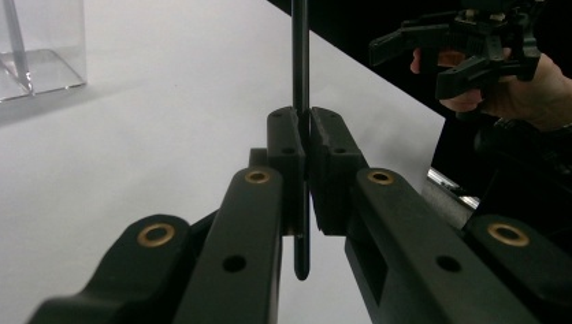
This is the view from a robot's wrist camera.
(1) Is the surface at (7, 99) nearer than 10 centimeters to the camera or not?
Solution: no
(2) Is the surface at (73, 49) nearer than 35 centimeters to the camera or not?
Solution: yes
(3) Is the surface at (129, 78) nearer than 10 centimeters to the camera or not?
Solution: no
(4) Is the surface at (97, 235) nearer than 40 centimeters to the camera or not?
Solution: yes
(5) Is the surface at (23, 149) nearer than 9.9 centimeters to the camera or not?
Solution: no
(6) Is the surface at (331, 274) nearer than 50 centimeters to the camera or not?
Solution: yes
